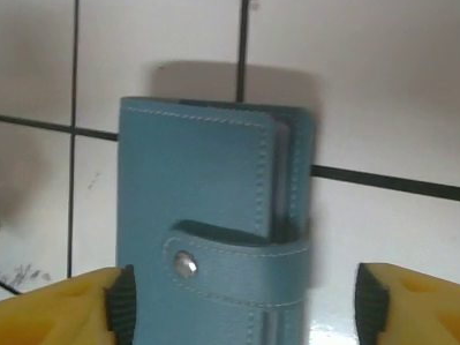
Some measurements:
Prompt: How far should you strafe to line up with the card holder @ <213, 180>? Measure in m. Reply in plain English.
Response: Compared with the fingertips, the card holder @ <213, 180> sits off to the side by 0.009 meters to the left.

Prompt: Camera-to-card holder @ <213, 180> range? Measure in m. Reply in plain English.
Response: The card holder @ <213, 180> is at a depth of 0.151 meters.

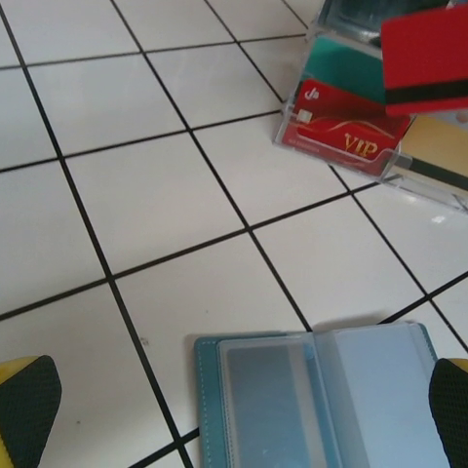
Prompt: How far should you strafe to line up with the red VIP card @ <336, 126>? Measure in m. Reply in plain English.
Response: Compared with the fingertips, the red VIP card @ <336, 126> sits off to the side by 0.076 meters to the right.

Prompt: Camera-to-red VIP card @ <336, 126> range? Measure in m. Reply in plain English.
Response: The red VIP card @ <336, 126> is at a depth of 0.312 meters.

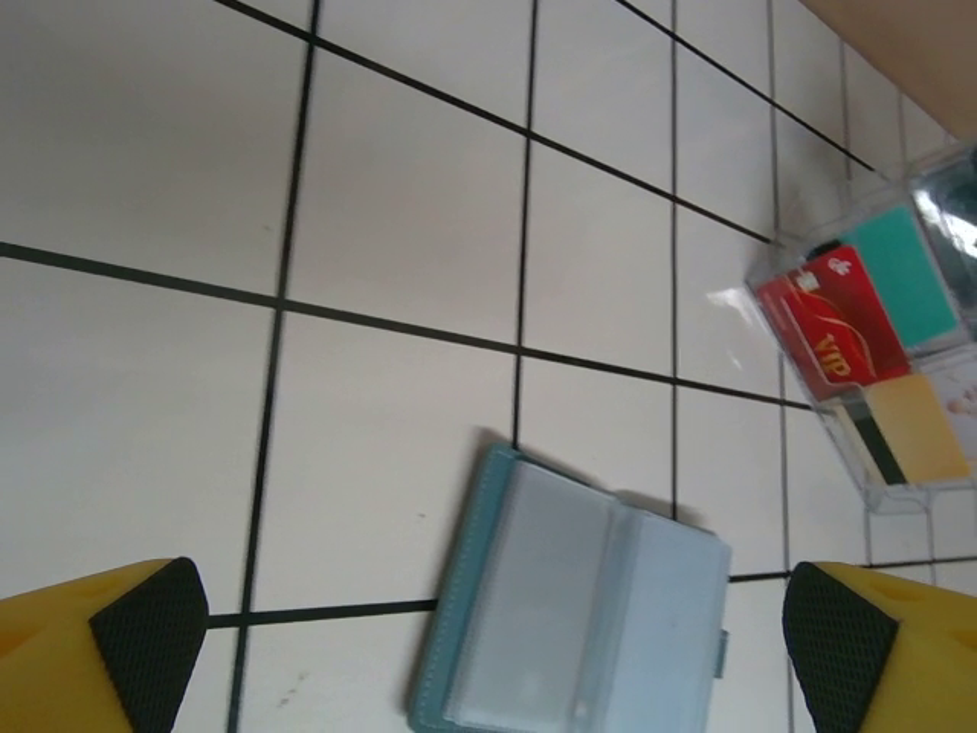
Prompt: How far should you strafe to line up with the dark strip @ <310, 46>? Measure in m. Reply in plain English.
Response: Compared with the fingertips, the dark strip @ <310, 46> sits off to the side by 0.066 meters to the left.

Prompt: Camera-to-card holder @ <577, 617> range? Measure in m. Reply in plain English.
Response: The card holder @ <577, 617> is at a depth of 0.243 meters.

